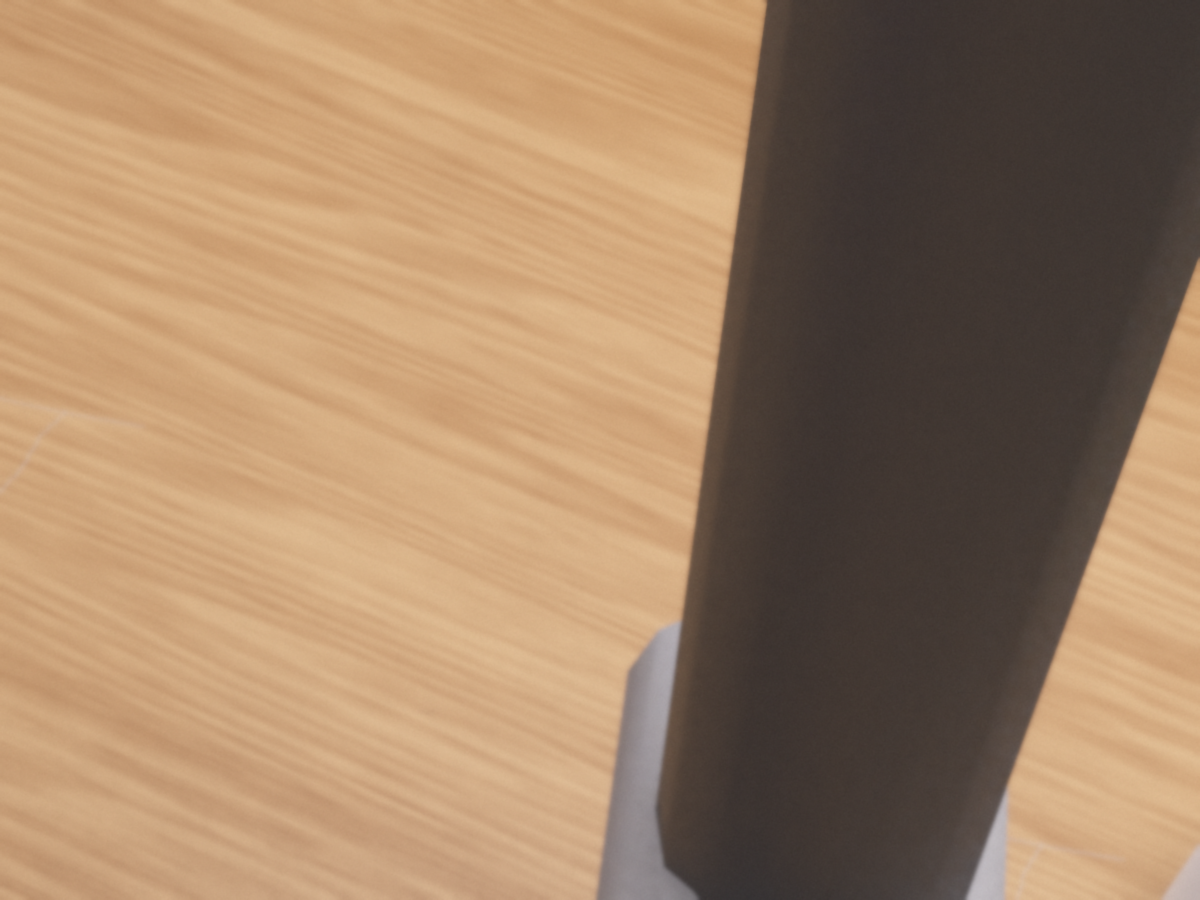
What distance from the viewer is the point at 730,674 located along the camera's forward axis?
420mm

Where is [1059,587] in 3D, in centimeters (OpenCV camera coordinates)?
(7.1, 2.1, 39.1)

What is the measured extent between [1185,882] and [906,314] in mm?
350

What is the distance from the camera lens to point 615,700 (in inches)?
27.76

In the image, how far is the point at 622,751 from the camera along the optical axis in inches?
20.94

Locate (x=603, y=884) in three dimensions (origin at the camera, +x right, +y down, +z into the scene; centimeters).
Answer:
(0.1, 8.9, 51.4)

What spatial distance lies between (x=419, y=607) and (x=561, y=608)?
4.1cm

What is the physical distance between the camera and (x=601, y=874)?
0.518 meters

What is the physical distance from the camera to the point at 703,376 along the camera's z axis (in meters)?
0.778

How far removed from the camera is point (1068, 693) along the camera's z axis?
2.379 ft

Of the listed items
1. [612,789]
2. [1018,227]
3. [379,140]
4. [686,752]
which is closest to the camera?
[1018,227]

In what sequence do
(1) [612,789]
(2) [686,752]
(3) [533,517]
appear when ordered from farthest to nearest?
1. (3) [533,517]
2. (1) [612,789]
3. (2) [686,752]

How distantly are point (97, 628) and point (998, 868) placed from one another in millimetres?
292

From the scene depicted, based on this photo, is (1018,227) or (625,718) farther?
(625,718)

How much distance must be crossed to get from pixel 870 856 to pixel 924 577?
0.285 feet

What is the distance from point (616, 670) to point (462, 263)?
0.154m

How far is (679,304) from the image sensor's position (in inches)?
31.24

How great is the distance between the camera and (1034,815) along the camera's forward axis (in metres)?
0.700

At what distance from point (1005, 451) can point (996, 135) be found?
6.2cm

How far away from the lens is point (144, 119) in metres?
0.812

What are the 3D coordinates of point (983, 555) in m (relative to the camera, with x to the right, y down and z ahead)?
(0.056, 0.015, 0.369)

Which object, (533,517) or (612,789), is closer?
(612,789)
